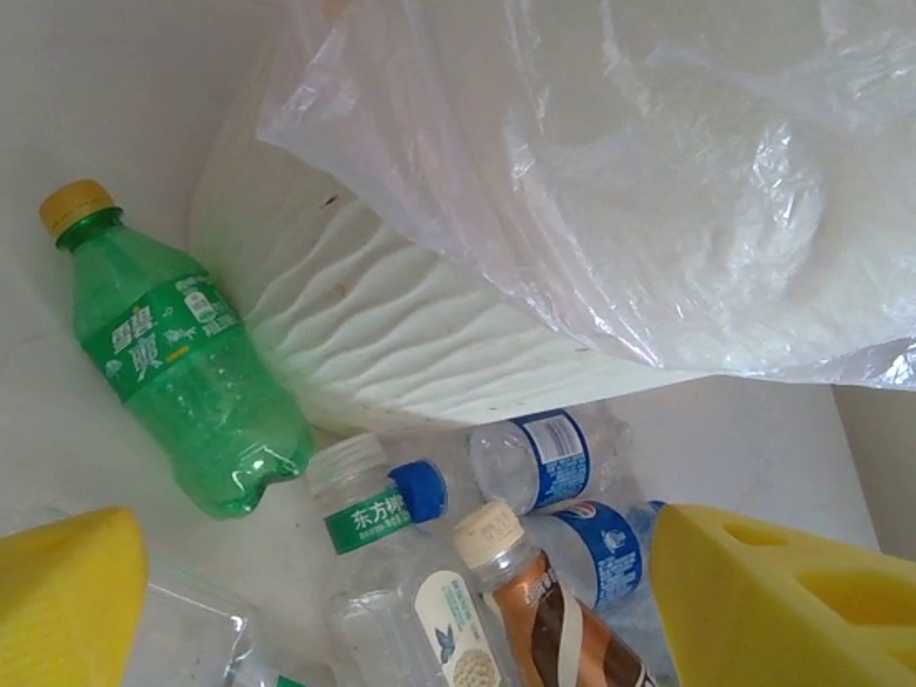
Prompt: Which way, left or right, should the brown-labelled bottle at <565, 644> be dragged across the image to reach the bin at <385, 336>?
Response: left

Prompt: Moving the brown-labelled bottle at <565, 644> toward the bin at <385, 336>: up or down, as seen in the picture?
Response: up

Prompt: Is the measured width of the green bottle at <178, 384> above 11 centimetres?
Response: No

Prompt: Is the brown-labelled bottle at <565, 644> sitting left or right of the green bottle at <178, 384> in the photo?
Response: right

